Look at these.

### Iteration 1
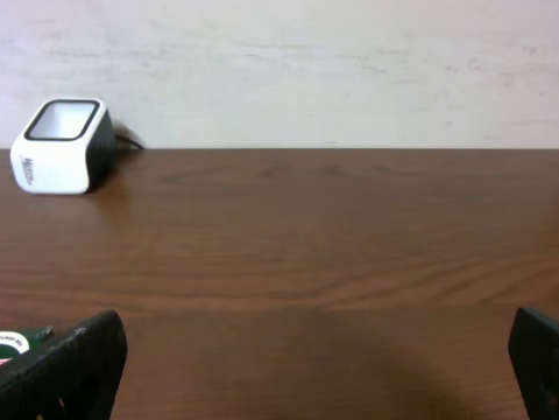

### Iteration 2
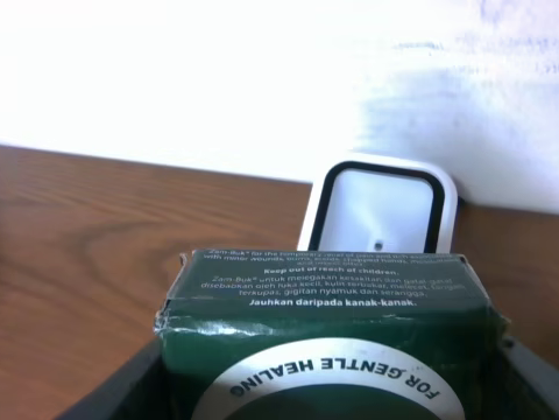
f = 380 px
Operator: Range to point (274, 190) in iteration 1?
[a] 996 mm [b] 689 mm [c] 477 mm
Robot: c
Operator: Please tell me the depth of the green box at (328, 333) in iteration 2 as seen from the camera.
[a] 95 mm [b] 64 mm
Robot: b
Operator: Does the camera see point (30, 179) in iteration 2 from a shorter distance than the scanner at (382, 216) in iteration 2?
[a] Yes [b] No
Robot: b
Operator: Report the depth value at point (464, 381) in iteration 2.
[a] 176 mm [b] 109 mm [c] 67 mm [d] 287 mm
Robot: c
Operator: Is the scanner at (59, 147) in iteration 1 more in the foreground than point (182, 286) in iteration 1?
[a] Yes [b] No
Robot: b
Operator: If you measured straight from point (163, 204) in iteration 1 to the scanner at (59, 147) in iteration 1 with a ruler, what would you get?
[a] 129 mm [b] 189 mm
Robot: a
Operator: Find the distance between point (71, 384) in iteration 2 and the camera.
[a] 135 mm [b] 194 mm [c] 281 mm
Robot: c
